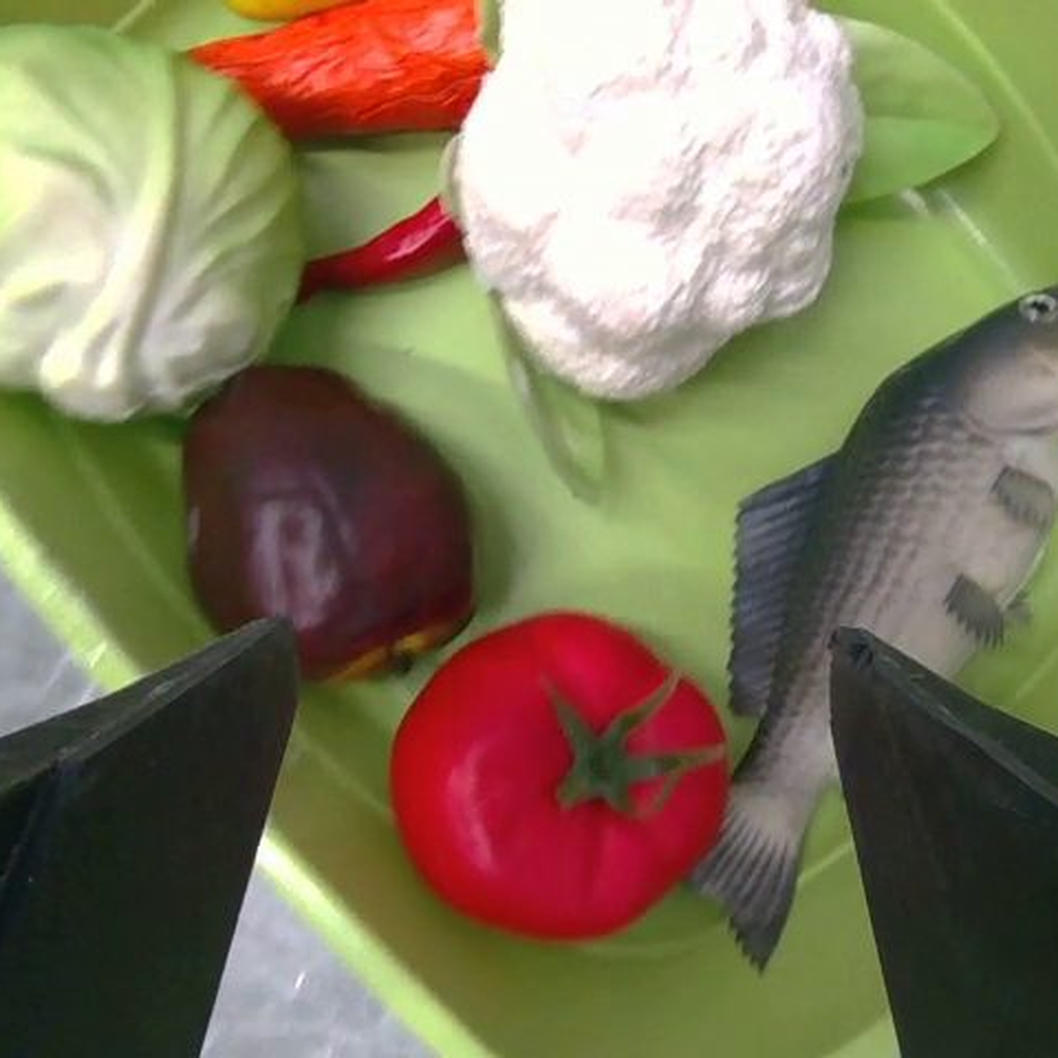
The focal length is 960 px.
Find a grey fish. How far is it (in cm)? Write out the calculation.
Location: (920, 541)
Edge pixels: (759, 493), (973, 652)
Size in the image = √((973 − 759)² + (652 − 493)²) = 267 px
Physical size ≈ 7.4 cm
Distance from the camera = focal length × physical size ÷ size in the image = 960 × 7.4 ÷ 267 = 26.6 cm
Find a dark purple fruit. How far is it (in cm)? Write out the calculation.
Location: (311, 519)
Edge pixels: (328, 371), (328, 677)
Size in the image = 677 − 371 = 306 px
Physical size ≈ 7.7 cm
Distance from the camera = focal length × physical size ÷ size in the image = 960 × 7.7 ÷ 306 = 24.2 cm
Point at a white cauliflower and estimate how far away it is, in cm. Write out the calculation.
Location: (657, 166)
Edge pixels: (452, 200), (840, 200)
Size in the image = 840 − 452 = 388 px
Physical size ≈ 8.9 cm
Distance from the camera = focal length × physical size ÷ size in the image = 960 × 8.9 ÷ 388 = 22.0 cm
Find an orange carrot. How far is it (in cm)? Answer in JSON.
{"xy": [355, 67], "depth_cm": 26.2}
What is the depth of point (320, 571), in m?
0.22
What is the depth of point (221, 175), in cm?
22.1
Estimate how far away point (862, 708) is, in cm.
12.9
